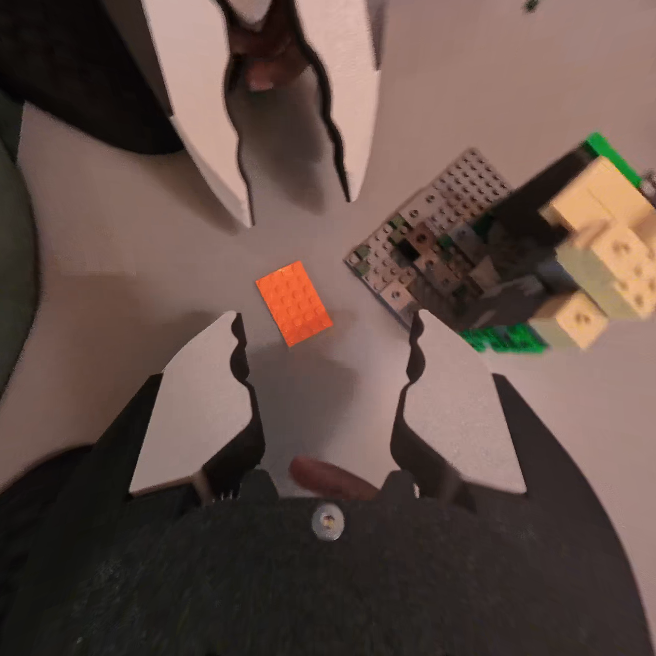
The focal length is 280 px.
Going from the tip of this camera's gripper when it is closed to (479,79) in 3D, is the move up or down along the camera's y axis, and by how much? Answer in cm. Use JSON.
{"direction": "up", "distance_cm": 17.6}

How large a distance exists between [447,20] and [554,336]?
0.252m

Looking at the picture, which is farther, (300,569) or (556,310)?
(556,310)

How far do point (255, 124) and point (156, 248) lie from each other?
10.7 cm

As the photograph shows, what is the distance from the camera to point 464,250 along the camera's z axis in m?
0.188

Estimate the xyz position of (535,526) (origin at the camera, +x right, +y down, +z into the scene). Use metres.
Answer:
(0.040, 0.038, 0.052)

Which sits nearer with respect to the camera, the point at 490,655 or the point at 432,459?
the point at 490,655

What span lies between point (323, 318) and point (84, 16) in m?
0.228

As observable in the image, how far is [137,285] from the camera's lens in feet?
0.571

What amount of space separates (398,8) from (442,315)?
22.9cm

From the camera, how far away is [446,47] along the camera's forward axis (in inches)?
8.03

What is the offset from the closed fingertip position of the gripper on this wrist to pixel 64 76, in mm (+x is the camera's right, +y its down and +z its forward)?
(-153, -137, 16)

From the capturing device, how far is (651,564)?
0.621ft

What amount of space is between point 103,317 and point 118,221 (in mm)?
62

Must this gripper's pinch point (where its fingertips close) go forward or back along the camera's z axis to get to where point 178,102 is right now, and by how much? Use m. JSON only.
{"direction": "back", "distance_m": 0.031}

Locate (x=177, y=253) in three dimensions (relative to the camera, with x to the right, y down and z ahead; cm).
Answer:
(-9.7, -4.8, 17.8)

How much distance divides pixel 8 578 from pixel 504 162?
1.271 ft

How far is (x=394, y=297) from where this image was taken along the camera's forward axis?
18.4cm

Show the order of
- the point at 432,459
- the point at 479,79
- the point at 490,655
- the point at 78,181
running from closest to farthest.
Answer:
the point at 490,655
the point at 432,459
the point at 78,181
the point at 479,79

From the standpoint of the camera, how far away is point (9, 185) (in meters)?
0.158

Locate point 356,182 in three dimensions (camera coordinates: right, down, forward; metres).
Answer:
(0.016, -0.078, 0.148)

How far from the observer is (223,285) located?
179 mm

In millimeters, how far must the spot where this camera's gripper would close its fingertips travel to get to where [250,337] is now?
62

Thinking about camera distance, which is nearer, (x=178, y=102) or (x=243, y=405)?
(x=243, y=405)

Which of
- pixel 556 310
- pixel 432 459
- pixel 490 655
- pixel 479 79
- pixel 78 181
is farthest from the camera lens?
pixel 479 79

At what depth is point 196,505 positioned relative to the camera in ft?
0.201

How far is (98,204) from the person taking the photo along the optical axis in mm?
175
